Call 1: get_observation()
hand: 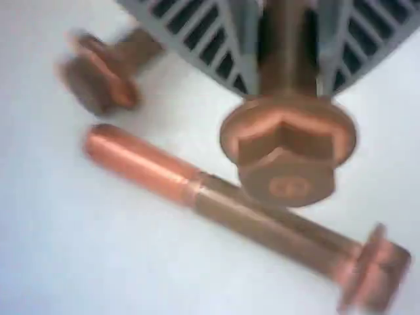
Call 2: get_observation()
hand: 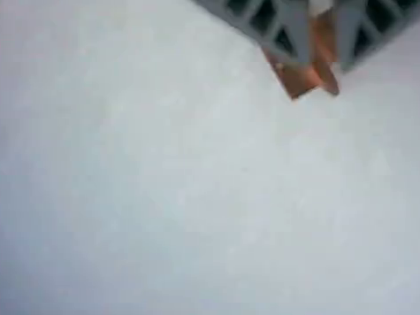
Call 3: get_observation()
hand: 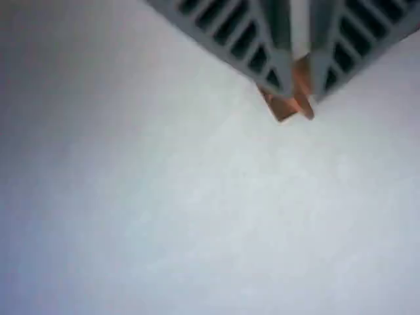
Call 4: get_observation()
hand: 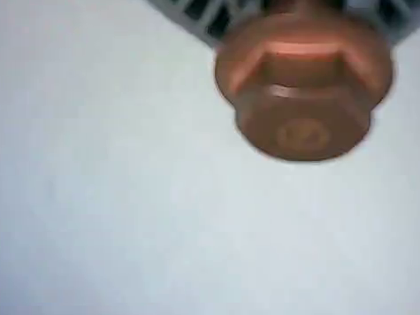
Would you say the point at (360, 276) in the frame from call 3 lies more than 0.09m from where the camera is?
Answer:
yep
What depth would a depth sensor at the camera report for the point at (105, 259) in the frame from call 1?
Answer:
The distance from the camera to the point at (105, 259) in the frame from call 1 is 0.207m.
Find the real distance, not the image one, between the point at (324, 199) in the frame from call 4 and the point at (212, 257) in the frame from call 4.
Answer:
Going straight from the point at (324, 199) in the frame from call 4 to the point at (212, 257) in the frame from call 4 covers 0.089m.
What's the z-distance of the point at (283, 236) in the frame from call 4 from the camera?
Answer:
The z-distance from the camera to the point at (283, 236) in the frame from call 4 is 0.279m.
